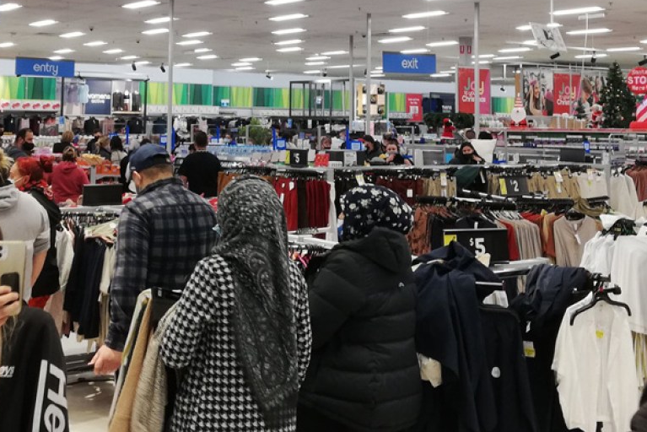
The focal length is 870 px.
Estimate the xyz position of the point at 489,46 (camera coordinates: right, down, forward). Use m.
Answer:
(4.38, -4.47, 23.00)

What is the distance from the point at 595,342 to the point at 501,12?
14141 millimetres

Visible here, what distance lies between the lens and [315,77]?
3442cm

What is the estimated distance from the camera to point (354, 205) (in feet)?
10.3

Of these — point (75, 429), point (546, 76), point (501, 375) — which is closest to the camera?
point (501, 375)

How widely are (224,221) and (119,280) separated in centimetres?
151

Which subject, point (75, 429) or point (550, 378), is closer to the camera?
point (550, 378)

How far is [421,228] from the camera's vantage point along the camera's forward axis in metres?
7.39

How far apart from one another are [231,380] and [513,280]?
1.98 metres

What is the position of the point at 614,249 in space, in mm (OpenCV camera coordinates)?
(1466, 166, 4467)

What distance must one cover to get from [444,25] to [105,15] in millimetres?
7238

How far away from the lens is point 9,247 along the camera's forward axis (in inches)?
66.4

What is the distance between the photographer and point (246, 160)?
1200cm

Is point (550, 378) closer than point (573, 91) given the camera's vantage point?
Yes

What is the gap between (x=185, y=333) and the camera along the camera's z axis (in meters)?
2.54

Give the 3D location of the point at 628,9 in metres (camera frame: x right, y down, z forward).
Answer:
(5.69, -3.86, 16.38)

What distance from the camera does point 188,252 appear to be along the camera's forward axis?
165 inches

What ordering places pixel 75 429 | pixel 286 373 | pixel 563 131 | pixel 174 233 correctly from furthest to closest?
1. pixel 563 131
2. pixel 75 429
3. pixel 174 233
4. pixel 286 373

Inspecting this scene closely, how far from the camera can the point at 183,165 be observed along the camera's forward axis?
32.7 ft

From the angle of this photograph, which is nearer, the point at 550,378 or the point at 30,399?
the point at 30,399

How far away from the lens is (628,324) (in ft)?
11.7

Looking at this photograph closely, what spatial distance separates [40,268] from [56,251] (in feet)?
1.85

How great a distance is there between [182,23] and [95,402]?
1438 centimetres
